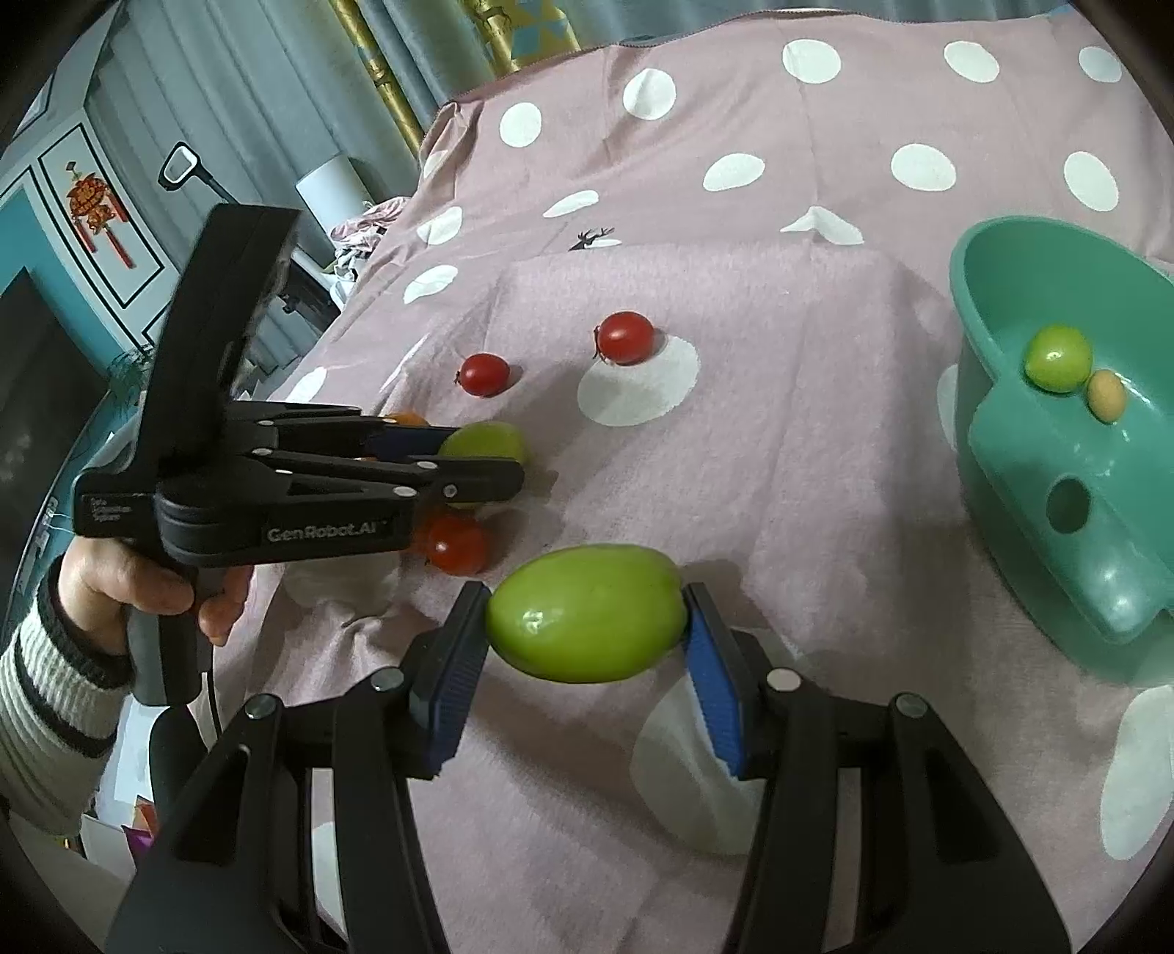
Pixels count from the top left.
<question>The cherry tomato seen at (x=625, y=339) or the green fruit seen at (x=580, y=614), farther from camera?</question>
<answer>the cherry tomato</answer>
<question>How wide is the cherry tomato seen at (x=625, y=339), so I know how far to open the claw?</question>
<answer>about 3.3 centimeters</answer>
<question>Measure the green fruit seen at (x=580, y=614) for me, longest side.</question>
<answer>about 4.8 centimeters</answer>
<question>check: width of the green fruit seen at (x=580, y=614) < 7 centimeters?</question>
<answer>yes</answer>
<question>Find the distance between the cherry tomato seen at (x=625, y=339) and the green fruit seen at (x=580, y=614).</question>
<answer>about 17.4 centimeters</answer>
